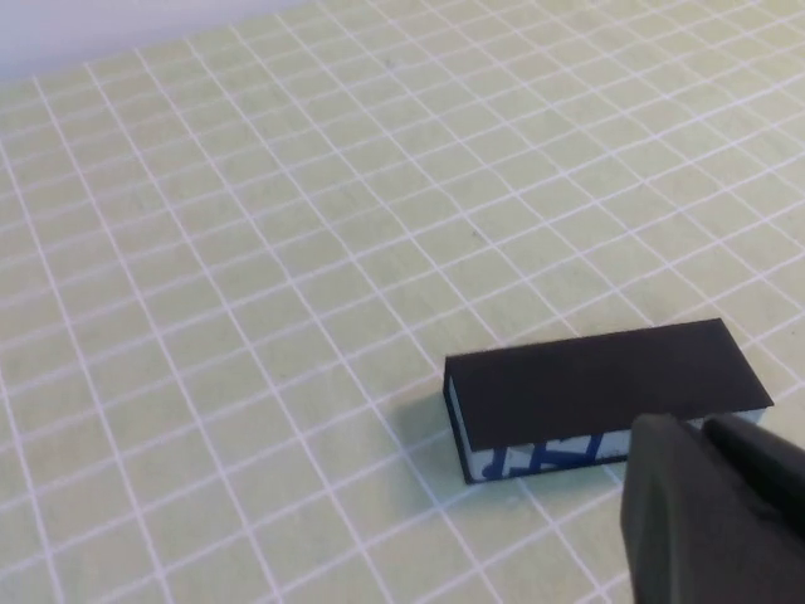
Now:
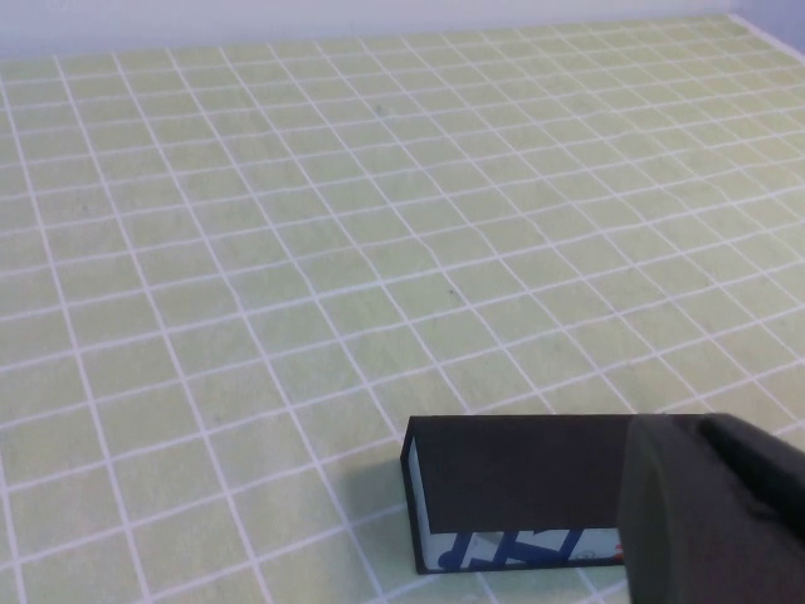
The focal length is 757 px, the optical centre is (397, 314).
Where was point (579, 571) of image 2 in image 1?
[604, 467]
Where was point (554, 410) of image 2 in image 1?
[576, 332]
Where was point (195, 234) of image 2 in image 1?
[239, 214]
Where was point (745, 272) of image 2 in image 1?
[752, 171]
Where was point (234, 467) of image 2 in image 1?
[303, 415]
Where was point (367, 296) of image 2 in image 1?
[398, 249]
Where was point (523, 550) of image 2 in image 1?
[554, 456]
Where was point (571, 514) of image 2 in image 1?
[593, 422]
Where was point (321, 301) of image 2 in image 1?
[358, 260]
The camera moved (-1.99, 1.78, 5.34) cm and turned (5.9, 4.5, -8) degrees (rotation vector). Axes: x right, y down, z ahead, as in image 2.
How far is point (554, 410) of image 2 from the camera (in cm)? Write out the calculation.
Match in image 1: (576, 332)
Lens distortion: small
Corrected for the turn = (576, 332) rotated by (-5.9, -4.5, 8) degrees = (506, 430)
Disparity in x = 506 - 554 = -48 px
Pixels from centre = 506 - 397 = 109 px
Depth = (focal length * move right - pixels from centre * move ahead) / disparity = (757 * (-1.99) - 109 * 5.34) / (-48) = (-1506.43 - 582.06) / (-48) = -2088.49 / (-48) = 43.5 cm
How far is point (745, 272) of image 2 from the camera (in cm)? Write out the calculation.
Match in image 1: (752, 171)
Lens distortion: small
Corrected for the turn = (752, 171) rotated by (-5.9, -4.5, 8) degrees = (689, 298)
Disparity in x = 689 - 745 = -56 px
Pixels from centre = 689 - 397 = 292 px
Depth = (focal length * move right - pixels from centre * move ahead) / disparity = (757 * (-1.99) - 292 * 5.34) / (-56) = (-1506.43 - 1559.28) / (-56) = -3065.71 / (-56) = 54.7 cm
